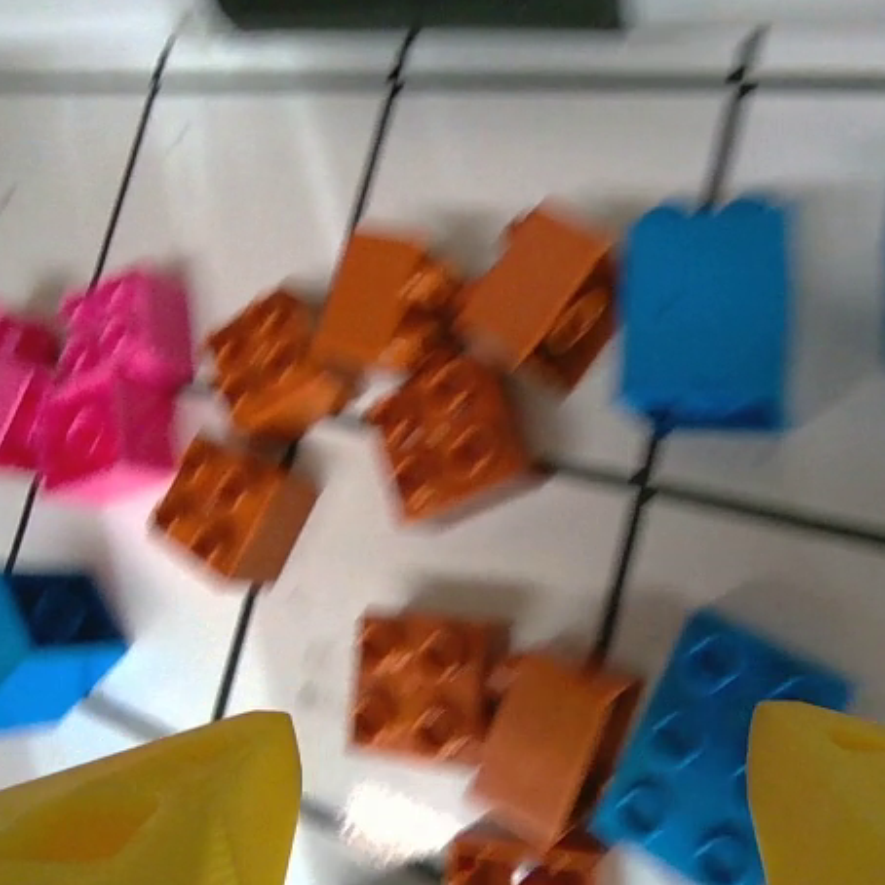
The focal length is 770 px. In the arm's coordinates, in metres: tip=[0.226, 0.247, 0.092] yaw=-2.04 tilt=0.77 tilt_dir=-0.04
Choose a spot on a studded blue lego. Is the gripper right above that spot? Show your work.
Studded blue lego: pixel (673, 802)
Spot straight below the gripper: (639, 706)
Gap right in the picture ~ 0.005 m
Gap up in the picture ~ -0.017 m
Picture right, in the arm's axes = (cos(yaw), sin(yaw)) = (cos(-2.04), sin(-2.04)) = (-0.452, -0.892)
Picture up, in the arm's axes = (-sin(yaw), cos(yaw)) = (0.892, -0.452)
Move = gap right * picture right + gap up * picture up = 0.005 * (-0.452, -0.892) + (-0.017) * (0.892, -0.452) = (-0.017, 0.003) m
Goal = tip + move = (0.226, 0.247) + (-0.017, 0.003) = (0.209, 0.250) m
Distance to move = sqrt((-0.017)**2 + 0.003**2) = 0.017 m
Lined up (within 0.02 m)? 0.017 < 0.02, so yes
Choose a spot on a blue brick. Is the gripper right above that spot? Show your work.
Blue brick: pixel (704, 279)
Spot straight below the gripper: (639, 706)
Gap right in the picture ~ 0.021 m
Gap up in the picture ~ 0.079 m
Picture right, in the arm's axes = (cos(yaw), sin(yaw)) = (cos(-2.04), sin(-2.04)) = (-0.452, -0.892)
Picture up, in the arm's axes = (-sin(yaw), cos(yaw)) = (0.892, -0.452)
Move = gap right * picture right + gap up * picture up = 0.021 * (-0.452, -0.892) + 0.079 * (0.892, -0.452) = (0.061, -0.054) m
Goal = tip + move = (0.226, 0.247) + (0.061, -0.054) = (0.287, 0.193) m
Distance to move = sqrt(0.061**2 + (-0.054)**2) = 0.081 m
Lined up (within 0.02 m)? 0.081 >= 0.02, so no
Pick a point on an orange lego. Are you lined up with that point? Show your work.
Orange lego: pixel (232, 509)
Spot straight below the gripper: (639, 706)
Gap right in the picture ~ -0.100 m
Gap up in the picture ~ 0.046 m
Picture right, in the arm's axes = (cos(yaw), sin(yaw)) = (cos(-2.04), sin(-2.04)) = (-0.452, -0.892)
Picture up, in the arm's axes = (-sin(yaw), cos(yaw)) = (0.892, -0.452)
Move = gap right * picture right + gap up * picture up = -0.100 * (-0.452, -0.892) + 0.046 * (0.892, -0.452) = (0.086, 0.068) m
Goal = tip + move = (0.226, 0.247) + (0.086, 0.068) = (0.312, 0.315) m
Distance to move = sqrt(0.086**2 + 0.068**2) = 0.110 m
Lined up (within 0.02 m)? 0.110 >= 0.02, so no
